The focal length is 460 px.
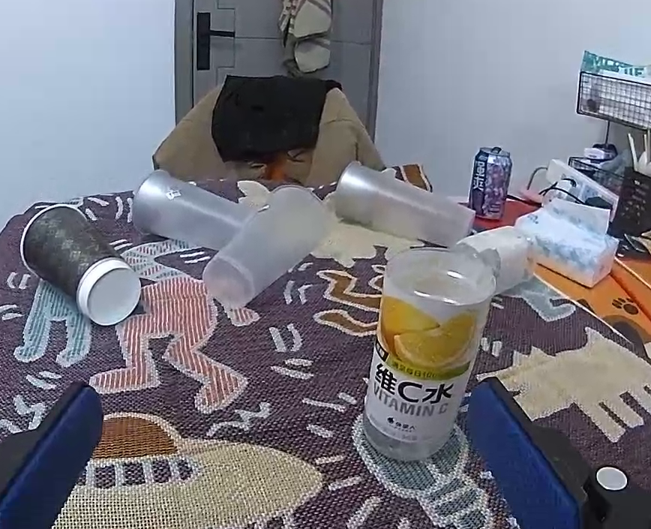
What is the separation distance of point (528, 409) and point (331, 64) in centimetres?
183.5

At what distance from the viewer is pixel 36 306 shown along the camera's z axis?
402 mm

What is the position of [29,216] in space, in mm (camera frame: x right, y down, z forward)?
(-415, -67, 552)

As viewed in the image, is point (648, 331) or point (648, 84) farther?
point (648, 84)

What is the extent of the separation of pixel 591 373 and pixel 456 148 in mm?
1311

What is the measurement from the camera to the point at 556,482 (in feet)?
0.241

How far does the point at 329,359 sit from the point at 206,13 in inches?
66.14

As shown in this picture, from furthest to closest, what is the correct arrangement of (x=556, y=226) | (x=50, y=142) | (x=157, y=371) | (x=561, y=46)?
(x=50, y=142) > (x=561, y=46) > (x=556, y=226) > (x=157, y=371)

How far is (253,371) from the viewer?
1.185 feet

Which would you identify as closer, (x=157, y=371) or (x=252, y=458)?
(x=252, y=458)

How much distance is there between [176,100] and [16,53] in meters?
0.706

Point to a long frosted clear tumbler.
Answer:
(404, 208)

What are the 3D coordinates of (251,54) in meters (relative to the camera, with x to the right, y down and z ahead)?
(-0.290, -0.860, 1.736)

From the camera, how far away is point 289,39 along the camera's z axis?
1675mm

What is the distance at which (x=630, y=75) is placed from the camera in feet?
2.362

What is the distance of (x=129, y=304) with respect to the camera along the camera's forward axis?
40.8 centimetres

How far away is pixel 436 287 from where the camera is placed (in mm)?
238

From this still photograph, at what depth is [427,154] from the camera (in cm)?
173.1
